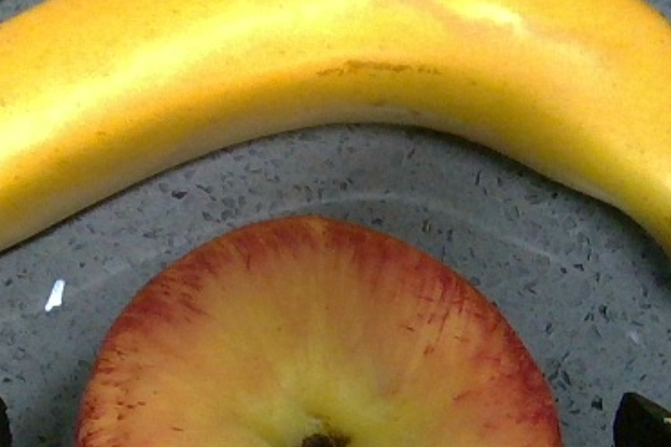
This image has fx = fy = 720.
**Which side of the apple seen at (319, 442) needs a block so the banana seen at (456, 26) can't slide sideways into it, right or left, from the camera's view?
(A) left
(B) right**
B

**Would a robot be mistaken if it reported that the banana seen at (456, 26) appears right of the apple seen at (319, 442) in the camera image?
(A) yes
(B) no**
B

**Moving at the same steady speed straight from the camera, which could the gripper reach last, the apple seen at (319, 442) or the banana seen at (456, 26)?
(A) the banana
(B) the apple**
A

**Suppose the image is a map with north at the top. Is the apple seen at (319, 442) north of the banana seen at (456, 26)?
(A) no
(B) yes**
A

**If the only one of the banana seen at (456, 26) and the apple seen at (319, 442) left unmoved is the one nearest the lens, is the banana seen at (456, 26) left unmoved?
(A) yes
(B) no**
B

